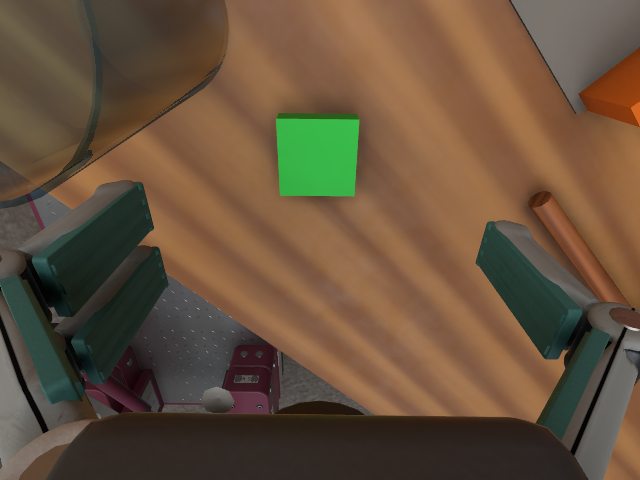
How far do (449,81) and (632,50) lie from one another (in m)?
0.09

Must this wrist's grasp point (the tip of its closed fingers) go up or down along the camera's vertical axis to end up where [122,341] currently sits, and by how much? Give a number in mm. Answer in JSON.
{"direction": "down", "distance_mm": 32}

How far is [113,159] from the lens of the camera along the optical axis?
21.4 centimetres

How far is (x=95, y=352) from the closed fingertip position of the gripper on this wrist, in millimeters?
78

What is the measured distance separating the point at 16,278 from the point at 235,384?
91.6cm

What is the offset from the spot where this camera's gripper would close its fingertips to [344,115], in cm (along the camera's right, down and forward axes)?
(1.4, -6.8, 6.3)

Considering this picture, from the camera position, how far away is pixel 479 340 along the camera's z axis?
0.29 meters

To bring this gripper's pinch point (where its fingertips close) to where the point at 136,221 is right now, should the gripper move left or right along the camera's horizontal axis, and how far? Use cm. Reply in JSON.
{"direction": "left", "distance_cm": 6.0}

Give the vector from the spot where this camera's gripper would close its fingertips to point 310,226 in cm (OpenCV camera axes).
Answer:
(-0.6, -0.9, 10.4)

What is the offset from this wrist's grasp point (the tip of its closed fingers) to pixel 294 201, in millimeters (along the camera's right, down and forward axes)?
(-16, -24, 94)

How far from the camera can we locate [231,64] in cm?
18.7

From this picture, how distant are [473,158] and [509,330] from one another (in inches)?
6.06

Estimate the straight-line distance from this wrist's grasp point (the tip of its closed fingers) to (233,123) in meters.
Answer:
0.11

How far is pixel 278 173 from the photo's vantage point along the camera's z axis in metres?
0.22

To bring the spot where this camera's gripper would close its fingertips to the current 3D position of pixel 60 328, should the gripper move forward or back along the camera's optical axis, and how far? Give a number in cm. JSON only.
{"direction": "back", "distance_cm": 3.5}

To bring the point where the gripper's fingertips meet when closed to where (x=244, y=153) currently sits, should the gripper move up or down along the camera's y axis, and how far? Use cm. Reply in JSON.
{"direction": "up", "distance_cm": 5.1}

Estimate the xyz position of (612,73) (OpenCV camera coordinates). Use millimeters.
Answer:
(150, -85, 182)

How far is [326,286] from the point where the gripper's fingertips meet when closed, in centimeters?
13.5

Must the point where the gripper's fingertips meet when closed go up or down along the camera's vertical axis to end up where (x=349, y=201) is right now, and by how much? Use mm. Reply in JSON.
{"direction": "up", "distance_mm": 24}

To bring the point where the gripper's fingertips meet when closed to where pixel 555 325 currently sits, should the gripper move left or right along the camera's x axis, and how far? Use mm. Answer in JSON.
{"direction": "right", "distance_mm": 62}
